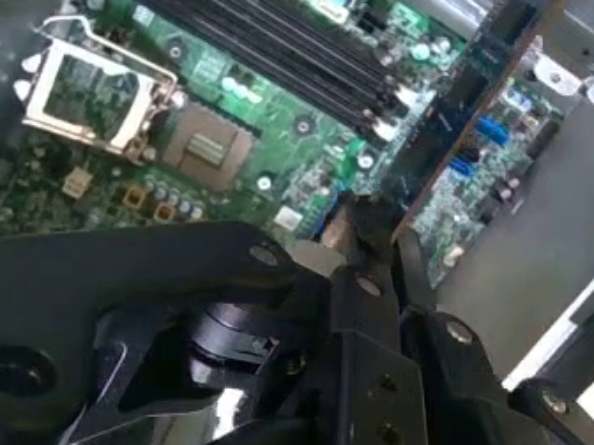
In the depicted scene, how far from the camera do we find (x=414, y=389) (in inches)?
3.61

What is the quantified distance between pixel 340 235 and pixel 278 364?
43 mm

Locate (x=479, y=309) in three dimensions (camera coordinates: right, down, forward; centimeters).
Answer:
(9.7, 4.6, 36.0)

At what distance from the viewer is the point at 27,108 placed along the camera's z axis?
0.357 meters

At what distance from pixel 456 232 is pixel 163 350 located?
320mm

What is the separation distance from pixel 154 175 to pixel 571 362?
0.794 ft

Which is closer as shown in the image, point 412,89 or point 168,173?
point 412,89

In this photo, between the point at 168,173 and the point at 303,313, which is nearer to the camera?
the point at 303,313

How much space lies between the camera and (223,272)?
10.4 cm

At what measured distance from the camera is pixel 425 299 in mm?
133

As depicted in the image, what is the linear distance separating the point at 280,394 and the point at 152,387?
0.79 inches

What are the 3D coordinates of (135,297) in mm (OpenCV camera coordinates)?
(-20, 10, 89)

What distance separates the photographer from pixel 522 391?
4.39 inches

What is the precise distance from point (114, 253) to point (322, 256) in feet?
0.155

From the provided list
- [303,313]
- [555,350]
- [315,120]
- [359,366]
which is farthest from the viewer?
[315,120]

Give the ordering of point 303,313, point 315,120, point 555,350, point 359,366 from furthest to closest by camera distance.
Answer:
point 315,120 > point 555,350 > point 303,313 > point 359,366

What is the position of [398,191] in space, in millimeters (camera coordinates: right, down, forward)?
(23, -7, 156)

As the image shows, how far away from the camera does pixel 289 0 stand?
35.0 cm

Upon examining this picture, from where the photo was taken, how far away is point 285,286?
0.365 feet

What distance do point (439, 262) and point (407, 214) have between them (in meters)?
0.268

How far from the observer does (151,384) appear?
0.101 m

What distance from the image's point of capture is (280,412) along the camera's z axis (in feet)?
0.339
